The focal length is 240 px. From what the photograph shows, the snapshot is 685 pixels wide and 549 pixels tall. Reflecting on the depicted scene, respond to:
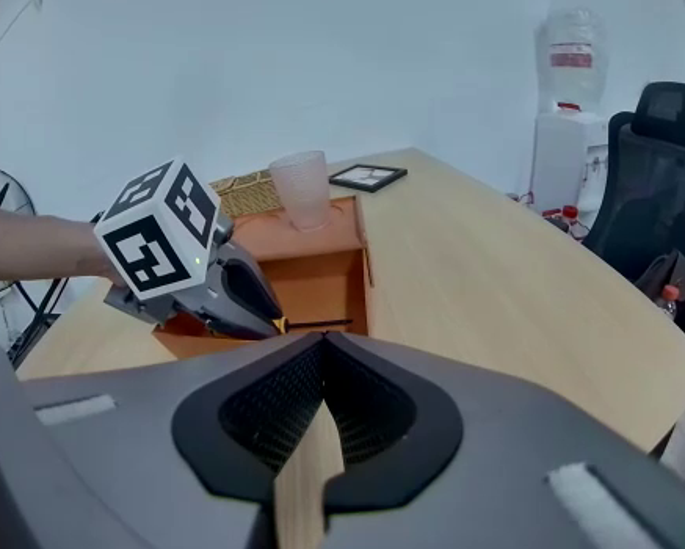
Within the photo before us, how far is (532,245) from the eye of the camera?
0.306m

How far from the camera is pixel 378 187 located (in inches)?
22.12

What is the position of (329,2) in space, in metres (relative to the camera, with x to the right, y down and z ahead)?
(-0.030, -0.913, 0.478)

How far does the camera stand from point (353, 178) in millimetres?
638

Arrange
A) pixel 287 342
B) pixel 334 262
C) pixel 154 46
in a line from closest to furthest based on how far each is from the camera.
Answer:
pixel 287 342 < pixel 334 262 < pixel 154 46

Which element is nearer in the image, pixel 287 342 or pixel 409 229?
pixel 287 342

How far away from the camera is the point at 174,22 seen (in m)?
0.432

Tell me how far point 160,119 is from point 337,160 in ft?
2.478

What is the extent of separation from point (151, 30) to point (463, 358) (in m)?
1.296

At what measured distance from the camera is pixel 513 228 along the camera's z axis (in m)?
0.345

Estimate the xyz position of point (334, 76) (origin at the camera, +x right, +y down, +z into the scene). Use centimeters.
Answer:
(-2.0, -69.5, 65.3)

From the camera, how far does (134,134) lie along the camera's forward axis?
2.195ft

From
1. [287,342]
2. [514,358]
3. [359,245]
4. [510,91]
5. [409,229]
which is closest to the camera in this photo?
[287,342]

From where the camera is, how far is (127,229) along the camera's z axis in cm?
11.9

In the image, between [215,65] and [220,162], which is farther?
[220,162]

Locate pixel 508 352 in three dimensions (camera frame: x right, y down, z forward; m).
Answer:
(0.161, 0.082, 0.211)

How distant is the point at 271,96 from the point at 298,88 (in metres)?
0.103

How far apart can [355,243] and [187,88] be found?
93.3 centimetres

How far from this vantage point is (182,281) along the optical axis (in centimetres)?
14.5

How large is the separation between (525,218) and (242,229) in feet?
1.609

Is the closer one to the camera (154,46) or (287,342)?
(287,342)

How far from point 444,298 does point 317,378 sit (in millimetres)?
218

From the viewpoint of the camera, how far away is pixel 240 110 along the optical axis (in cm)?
69.1
